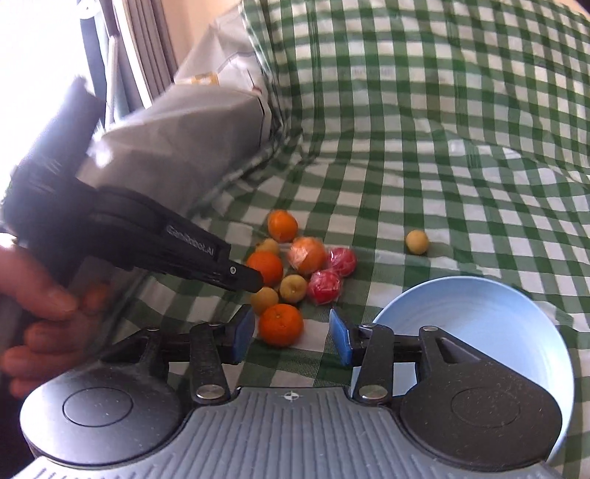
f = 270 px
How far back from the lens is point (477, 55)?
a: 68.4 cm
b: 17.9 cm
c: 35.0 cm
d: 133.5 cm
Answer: c
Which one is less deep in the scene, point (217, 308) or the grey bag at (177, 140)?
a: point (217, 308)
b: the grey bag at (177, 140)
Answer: a
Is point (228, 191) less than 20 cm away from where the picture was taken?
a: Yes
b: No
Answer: b
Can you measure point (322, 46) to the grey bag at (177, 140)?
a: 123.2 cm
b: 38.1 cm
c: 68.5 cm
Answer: b
